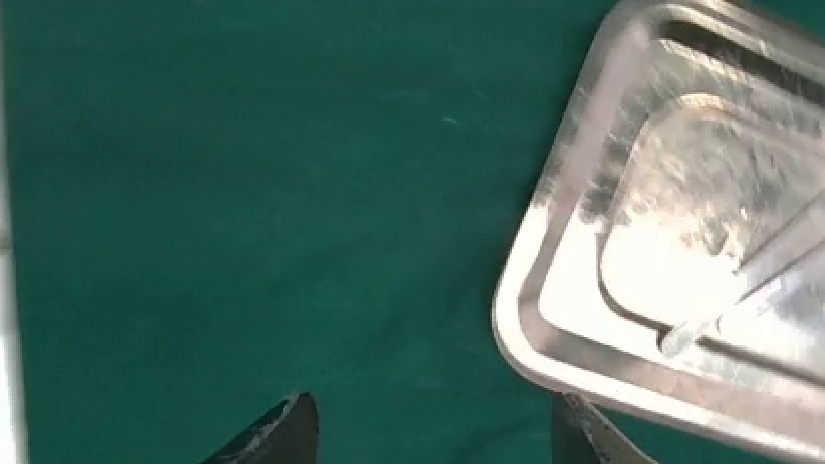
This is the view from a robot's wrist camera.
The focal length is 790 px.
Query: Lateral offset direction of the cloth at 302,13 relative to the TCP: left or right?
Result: left
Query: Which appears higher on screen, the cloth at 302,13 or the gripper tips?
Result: the cloth at 302,13
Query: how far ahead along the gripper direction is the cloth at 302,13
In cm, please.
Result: 17.0
